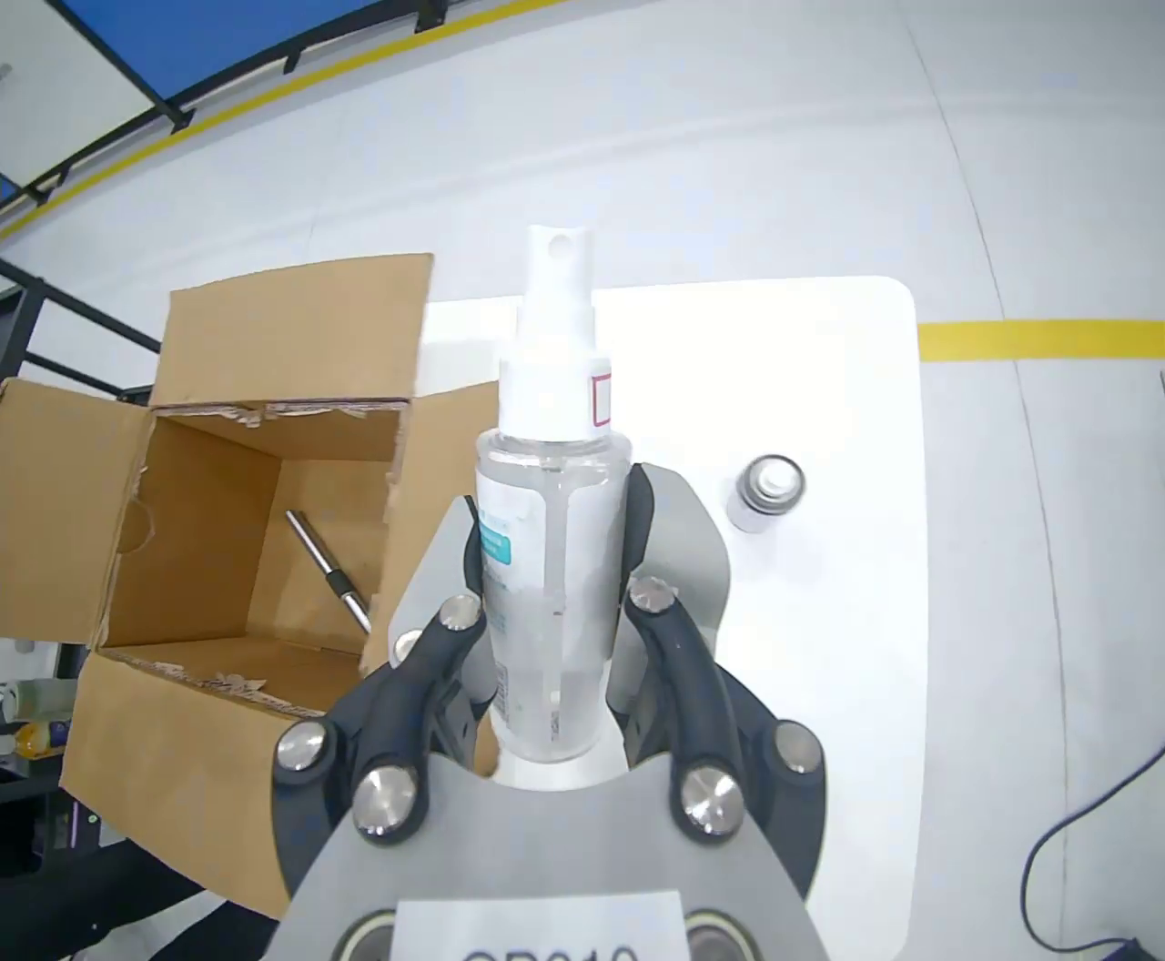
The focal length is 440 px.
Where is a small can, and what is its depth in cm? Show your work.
Position in the image: (766, 494)
Edges: (742, 471), (784, 513)
Apparent size = √((784 - 742)² + (513 - 471)²) = 59 px
Physical size ≈ 4.1 cm
Depth = focal length · physical size / apparent size = 440 · 4.1 / 59 = 30.6 cm
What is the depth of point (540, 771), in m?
0.398
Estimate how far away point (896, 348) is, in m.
0.397
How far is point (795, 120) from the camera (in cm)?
117.8
